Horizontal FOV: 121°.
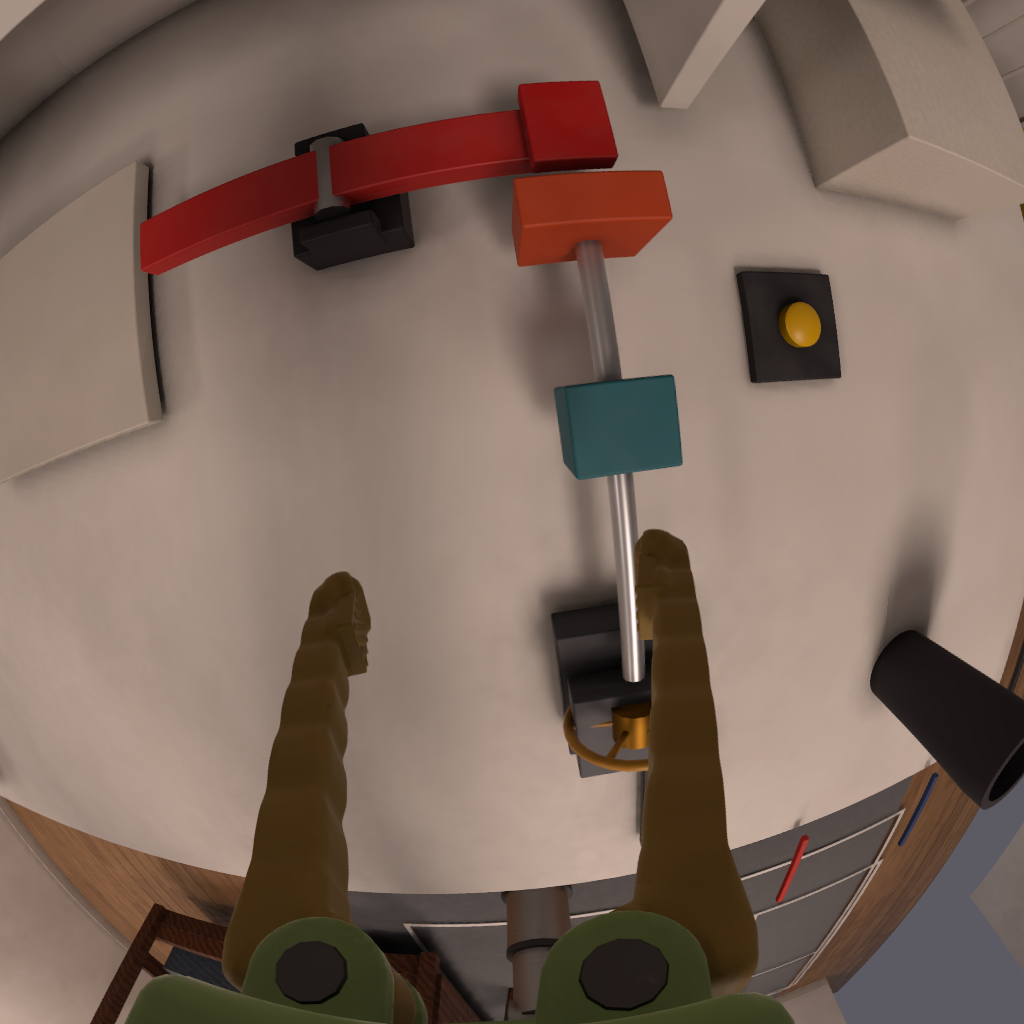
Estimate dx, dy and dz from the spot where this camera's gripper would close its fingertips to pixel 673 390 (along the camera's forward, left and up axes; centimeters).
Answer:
(6.9, -9.0, 9.0)

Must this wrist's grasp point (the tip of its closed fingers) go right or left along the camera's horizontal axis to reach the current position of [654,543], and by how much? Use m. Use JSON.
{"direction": "right", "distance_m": 0.051}

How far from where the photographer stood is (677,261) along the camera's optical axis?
0.322 metres

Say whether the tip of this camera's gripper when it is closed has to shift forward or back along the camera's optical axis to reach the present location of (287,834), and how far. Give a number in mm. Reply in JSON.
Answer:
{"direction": "back", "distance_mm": 113}

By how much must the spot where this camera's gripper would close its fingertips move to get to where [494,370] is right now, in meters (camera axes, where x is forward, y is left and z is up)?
(0.171, 0.008, 0.129)

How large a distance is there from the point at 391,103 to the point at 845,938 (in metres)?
4.793

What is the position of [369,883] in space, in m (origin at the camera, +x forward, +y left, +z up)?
(0.488, 0.188, -0.491)

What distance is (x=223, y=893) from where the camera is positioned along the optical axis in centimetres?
163.5

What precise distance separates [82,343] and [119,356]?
0.057 metres

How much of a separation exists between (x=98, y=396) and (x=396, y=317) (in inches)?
11.01

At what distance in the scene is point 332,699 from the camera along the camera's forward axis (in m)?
0.100

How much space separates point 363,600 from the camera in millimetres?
165

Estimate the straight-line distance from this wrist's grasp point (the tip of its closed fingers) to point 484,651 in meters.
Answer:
0.245

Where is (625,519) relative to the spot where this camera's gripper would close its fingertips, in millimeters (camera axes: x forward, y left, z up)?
(109, -72, 21)

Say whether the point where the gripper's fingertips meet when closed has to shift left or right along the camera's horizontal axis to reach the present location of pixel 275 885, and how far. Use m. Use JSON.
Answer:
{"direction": "left", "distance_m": 0.029}

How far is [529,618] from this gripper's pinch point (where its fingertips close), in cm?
22.8

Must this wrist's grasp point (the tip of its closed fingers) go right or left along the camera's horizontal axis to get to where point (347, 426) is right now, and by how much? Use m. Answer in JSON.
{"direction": "left", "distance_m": 0.121}

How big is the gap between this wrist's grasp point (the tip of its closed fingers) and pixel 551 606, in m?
0.226

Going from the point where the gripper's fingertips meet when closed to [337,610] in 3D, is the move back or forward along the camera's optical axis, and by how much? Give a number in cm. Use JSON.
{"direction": "back", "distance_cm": 2.9}

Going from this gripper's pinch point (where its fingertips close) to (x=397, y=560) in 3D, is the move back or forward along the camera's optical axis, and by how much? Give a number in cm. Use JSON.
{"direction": "forward", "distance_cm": 20.5}
